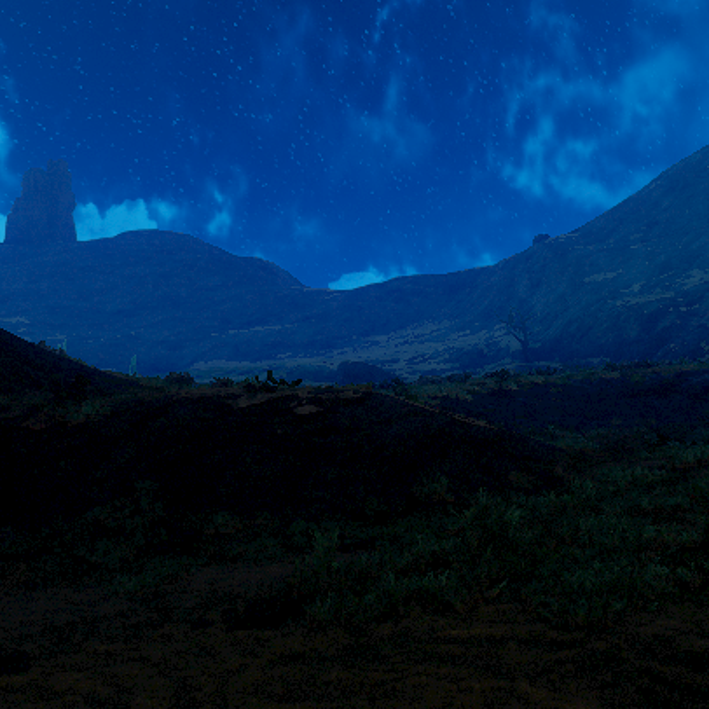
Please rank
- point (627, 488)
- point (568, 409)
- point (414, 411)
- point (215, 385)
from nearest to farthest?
1. point (627, 488)
2. point (414, 411)
3. point (215, 385)
4. point (568, 409)

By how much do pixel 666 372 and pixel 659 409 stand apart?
313cm

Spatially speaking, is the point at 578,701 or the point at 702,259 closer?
the point at 578,701

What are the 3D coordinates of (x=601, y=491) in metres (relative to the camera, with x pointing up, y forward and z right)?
(-1.82, 7.76, 3.32)

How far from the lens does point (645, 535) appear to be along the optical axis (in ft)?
13.3

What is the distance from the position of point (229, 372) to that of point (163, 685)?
7184cm

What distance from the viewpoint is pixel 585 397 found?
21.3 metres

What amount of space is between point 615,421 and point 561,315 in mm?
48670

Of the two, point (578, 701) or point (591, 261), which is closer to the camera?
point (578, 701)

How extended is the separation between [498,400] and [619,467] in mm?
11995

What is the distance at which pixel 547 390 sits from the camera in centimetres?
2183

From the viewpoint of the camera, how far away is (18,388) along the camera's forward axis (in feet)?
36.5

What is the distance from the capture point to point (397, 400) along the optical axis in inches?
395

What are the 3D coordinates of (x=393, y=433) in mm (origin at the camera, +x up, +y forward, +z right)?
(-1205, 8758, 603)

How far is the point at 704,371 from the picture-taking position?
22.2 metres

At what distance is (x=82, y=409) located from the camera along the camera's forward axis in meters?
9.18

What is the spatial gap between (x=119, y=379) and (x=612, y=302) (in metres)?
55.1

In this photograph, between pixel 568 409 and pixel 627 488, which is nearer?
pixel 627 488

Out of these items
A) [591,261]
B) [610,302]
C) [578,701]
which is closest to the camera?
[578,701]

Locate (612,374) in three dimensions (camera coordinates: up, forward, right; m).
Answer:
(-0.76, 23.17, 10.49)

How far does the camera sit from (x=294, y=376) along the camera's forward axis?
61.7 meters

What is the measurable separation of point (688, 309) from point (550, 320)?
1954 centimetres

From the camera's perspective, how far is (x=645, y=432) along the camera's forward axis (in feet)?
61.1
